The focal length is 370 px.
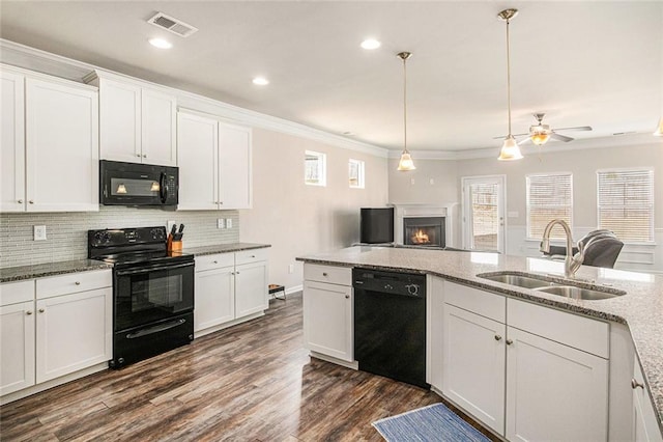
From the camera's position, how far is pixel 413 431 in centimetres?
220

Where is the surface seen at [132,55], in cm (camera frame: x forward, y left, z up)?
(314, 170, 141)

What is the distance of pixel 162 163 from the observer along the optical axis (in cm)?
368

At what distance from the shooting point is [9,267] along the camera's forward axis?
2.87m

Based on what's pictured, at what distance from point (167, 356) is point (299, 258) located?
1.52m

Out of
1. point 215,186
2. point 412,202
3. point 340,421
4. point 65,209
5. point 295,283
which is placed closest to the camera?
point 340,421

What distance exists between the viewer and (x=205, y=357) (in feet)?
10.9

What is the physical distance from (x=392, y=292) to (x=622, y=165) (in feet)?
21.2

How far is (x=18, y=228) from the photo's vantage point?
294cm

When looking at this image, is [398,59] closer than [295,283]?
Yes

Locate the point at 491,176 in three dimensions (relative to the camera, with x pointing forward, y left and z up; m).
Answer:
(8.05, -3.50, 0.96)

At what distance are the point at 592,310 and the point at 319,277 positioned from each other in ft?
6.56

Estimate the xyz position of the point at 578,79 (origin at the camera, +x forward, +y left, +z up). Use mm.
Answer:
(3727, -2498, 1430)

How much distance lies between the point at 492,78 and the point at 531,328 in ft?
9.13

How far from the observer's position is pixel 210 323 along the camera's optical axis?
3.88m

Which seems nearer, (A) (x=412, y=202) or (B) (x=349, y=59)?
(B) (x=349, y=59)

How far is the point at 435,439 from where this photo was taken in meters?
2.12

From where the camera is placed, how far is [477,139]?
7.00 metres

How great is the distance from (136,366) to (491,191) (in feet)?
24.5

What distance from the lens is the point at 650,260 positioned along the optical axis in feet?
21.4

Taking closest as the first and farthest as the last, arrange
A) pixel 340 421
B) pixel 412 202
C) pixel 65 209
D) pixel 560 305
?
pixel 560 305
pixel 340 421
pixel 65 209
pixel 412 202

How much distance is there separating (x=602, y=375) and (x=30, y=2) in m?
3.74

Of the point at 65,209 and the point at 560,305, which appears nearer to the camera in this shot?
the point at 560,305
